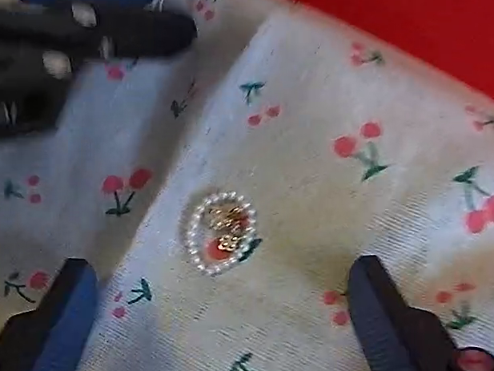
true width of the tiny charm at pixel (223, 221) - 21 millimeters
the tiny charm at pixel (223, 221) z-depth - 131 millimeters
